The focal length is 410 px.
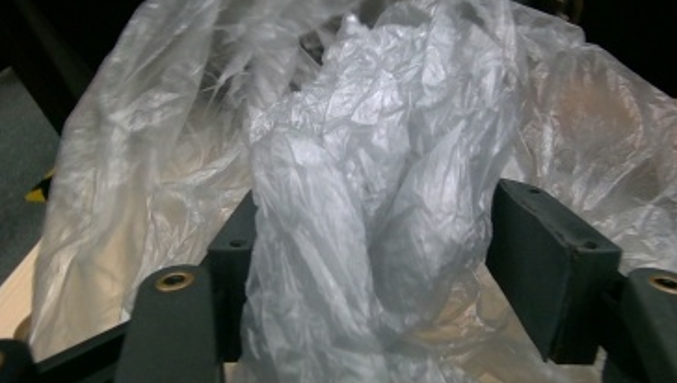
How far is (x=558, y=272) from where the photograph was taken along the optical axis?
0.076 meters

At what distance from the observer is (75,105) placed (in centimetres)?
153.0

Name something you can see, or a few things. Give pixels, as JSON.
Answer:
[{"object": "bag", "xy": [384, 153]}]

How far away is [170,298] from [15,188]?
2.032m

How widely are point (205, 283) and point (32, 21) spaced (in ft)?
5.635

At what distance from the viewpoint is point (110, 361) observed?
2.70 inches

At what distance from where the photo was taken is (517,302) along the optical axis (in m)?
0.091

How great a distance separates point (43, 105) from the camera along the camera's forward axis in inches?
59.09

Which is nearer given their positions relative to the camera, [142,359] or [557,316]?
[142,359]

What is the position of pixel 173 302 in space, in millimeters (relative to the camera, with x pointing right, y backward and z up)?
(-26, -66, -18)

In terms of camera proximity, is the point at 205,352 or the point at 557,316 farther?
the point at 557,316

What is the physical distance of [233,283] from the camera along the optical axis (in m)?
0.076

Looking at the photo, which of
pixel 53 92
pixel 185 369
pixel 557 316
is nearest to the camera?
pixel 185 369

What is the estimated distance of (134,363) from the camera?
5.5cm

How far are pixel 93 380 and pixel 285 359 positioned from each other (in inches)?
1.18

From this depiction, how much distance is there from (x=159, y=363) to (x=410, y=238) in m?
0.050

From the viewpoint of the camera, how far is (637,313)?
0.063 m

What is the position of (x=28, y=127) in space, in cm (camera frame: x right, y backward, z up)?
(-147.7, -199.2, 30.7)
